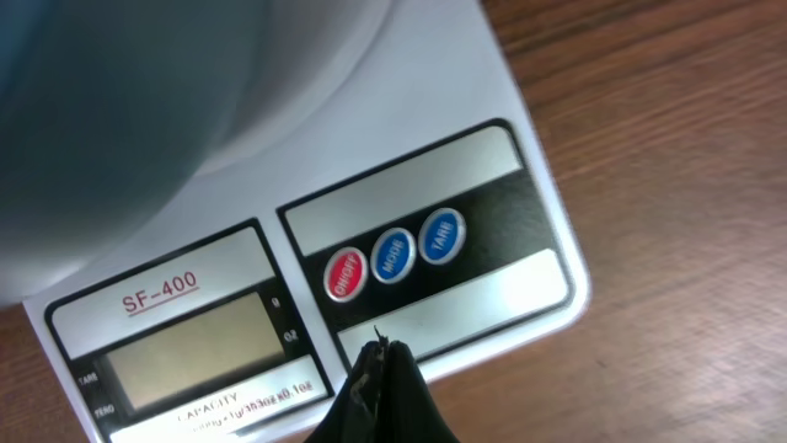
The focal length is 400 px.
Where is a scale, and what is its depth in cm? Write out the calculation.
Position in the image: (386, 227)
Edge pixels: (43, 347), (537, 140)
Apparent size = sqrt((537 - 43)^2 + (347 - 140)^2) = 536 px
Real size ≈ 15.3 cm
Depth = focal length * real size / apparent size = 400 * 15.3 / 536 = 11.4 cm
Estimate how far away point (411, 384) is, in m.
0.071
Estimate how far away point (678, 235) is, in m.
0.126
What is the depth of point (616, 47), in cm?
12.9
